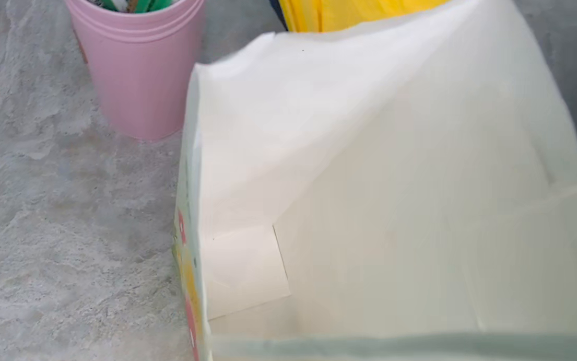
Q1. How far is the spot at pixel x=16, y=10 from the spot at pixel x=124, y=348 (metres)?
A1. 0.375

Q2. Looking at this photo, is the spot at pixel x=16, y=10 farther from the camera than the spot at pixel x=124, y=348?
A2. Yes.

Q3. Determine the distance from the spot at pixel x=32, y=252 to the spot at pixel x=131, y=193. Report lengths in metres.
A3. 0.110

